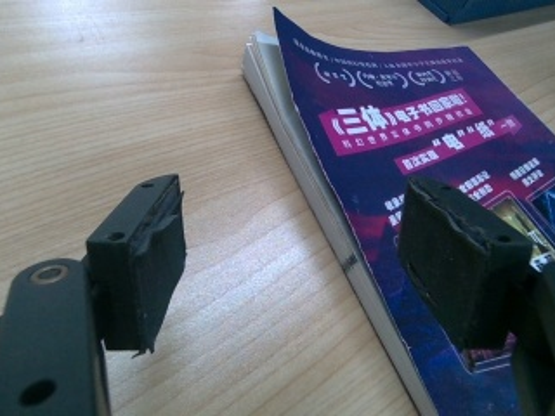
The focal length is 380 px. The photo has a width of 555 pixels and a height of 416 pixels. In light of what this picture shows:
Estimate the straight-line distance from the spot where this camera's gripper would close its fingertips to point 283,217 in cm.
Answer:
6.1

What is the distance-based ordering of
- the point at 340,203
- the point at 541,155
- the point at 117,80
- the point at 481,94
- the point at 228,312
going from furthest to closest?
the point at 481,94
the point at 541,155
the point at 117,80
the point at 340,203
the point at 228,312

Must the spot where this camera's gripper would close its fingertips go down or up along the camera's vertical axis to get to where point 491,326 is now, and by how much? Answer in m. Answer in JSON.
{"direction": "down", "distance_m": 0.028}

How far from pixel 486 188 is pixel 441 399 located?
0.379 ft

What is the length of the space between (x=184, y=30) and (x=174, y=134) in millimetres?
86

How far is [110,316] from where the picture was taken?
73mm

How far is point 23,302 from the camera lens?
0.062 m

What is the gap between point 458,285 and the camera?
0.262 feet

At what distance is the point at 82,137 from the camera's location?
165 mm

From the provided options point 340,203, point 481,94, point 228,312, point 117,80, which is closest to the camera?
point 228,312

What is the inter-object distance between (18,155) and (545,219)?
253 mm

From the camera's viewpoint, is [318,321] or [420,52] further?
[420,52]

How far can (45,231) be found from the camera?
13.8 centimetres

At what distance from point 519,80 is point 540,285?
0.953 ft

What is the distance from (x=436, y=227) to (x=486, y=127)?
7.00 inches

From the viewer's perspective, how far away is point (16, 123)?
16.1 cm

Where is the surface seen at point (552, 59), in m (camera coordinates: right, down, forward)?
(0.239, -0.129, 0.331)

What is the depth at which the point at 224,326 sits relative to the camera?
13.5 centimetres

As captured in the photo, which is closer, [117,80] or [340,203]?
[340,203]

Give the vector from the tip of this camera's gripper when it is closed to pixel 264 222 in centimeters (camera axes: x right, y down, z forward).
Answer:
(-0.8, 1.1, 5.6)

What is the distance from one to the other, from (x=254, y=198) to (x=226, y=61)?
0.097 m

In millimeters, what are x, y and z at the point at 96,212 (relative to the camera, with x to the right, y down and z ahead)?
(-72, 2, 147)

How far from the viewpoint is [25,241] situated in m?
0.134

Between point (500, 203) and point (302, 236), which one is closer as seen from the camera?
point (302, 236)

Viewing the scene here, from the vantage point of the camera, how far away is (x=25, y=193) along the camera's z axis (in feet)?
0.474

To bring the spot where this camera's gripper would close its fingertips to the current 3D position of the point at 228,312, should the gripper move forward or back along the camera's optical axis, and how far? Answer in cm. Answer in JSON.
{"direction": "forward", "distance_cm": 3.1}

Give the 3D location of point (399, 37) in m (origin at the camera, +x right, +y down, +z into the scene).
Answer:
(0.093, -0.130, 0.287)
